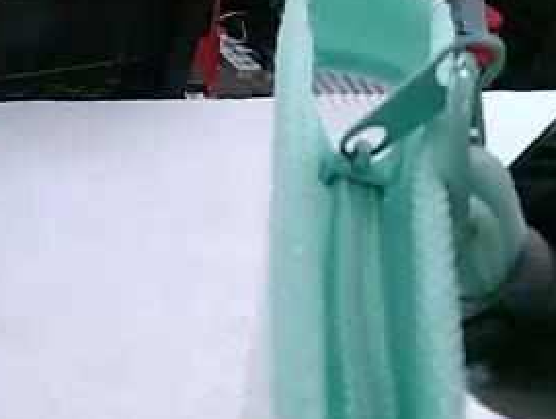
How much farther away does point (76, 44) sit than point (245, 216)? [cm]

20.2 centimetres

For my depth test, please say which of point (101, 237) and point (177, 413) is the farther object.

point (101, 237)

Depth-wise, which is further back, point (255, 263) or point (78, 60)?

point (78, 60)

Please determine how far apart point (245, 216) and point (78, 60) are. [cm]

27.0 centimetres

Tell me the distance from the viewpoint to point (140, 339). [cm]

38.4 centimetres

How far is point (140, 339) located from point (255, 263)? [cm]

7.9 centimetres

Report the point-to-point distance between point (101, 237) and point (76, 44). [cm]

27.5 centimetres

